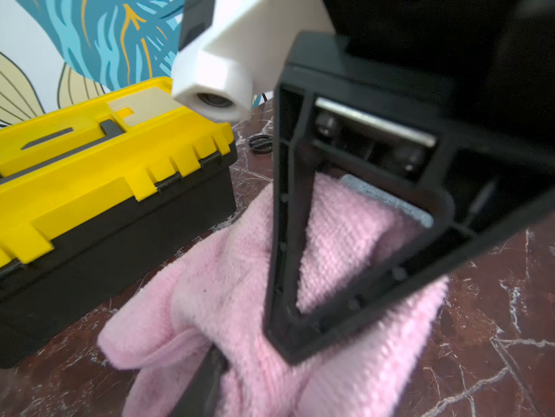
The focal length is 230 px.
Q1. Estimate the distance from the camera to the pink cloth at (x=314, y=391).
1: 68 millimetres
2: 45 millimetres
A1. 1

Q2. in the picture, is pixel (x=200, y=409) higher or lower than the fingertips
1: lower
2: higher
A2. 1

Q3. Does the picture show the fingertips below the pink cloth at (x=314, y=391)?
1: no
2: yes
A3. 1

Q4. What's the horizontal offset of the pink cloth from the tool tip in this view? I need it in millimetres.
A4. right by 13 millimetres

